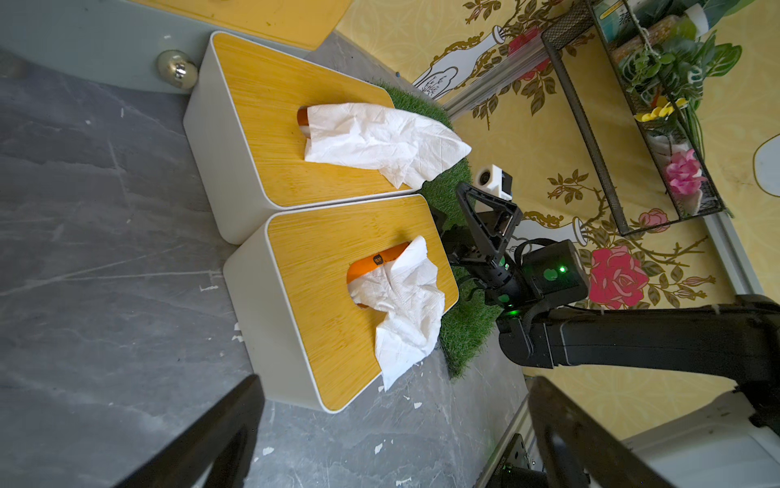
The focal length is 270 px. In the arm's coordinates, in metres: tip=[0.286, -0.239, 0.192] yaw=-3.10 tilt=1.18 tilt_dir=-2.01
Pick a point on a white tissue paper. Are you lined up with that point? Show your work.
White tissue paper: at (367, 136)
Going straight down, the gripper lands at: (208, 391)
Error right in the picture ≈ 0.024 m
Error up in the picture ≈ 0.169 m
Picture right, in the arm's axes = (cos(yaw), sin(yaw)) = (cos(-3.10), sin(-3.10)) = (-0.999, -0.042)
Picture up, in the arm's axes = (-sin(yaw), cos(yaw)) = (0.042, -0.999)
Move = error right × picture right + error up × picture up = 0.024 × (-0.999, -0.042) + 0.169 × (0.042, -0.999) = (-0.017, -0.170) m
Goal = tip + move = (0.286, -0.239) + (-0.017, -0.170) = (0.269, -0.409) m
Length of the move = √((-0.017)² + (-0.170)²) = 0.171 m
Lined up (within 0.02 m)? 0.171 ≥ 0.02, so no
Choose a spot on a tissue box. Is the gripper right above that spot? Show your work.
Tissue box: at (307, 331)
Going straight down, the gripper lands at: (208, 391)
Error right in the picture ≈ 0.018 m
Error up in the picture ≈ 0.031 m
Picture right, in the arm's axes = (cos(yaw), sin(yaw)) = (cos(-3.10), sin(-3.10)) = (-0.999, -0.042)
Picture up, in the arm's axes = (-sin(yaw), cos(yaw)) = (0.042, -0.999)
Move = error right × picture right + error up × picture up = 0.018 × (-0.999, -0.042) + 0.031 × (0.042, -0.999) = (-0.017, -0.032) m
Goal = tip + move = (0.286, -0.239) + (-0.017, -0.032) = (0.269, -0.271) m
Length of the move = √((-0.017)² + (-0.032)²) = 0.036 m
Lined up (within 0.02 m)? 0.036 ≥ 0.02, so no
